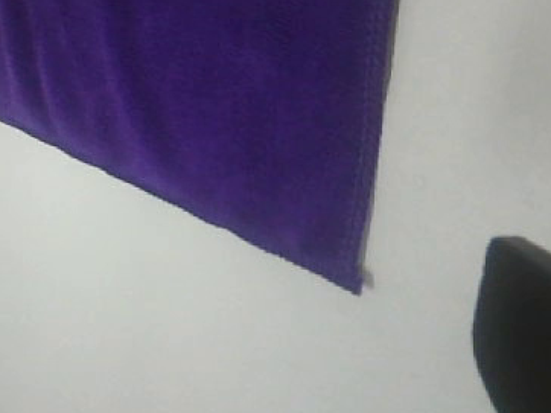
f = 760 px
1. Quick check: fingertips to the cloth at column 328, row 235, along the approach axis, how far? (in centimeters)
around 8.8 cm
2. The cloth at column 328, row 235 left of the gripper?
no
